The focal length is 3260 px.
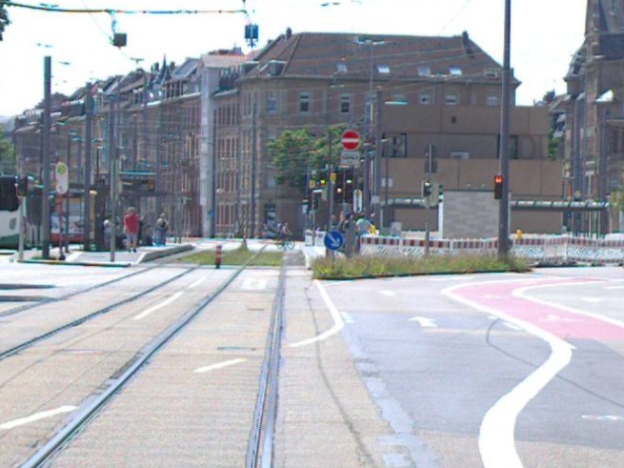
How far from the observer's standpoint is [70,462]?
21.2 meters

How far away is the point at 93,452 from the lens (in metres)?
21.6

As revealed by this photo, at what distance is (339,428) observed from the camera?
24359 millimetres

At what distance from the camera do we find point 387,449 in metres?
22.1

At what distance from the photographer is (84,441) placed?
909 inches

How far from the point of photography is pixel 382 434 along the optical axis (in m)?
23.8
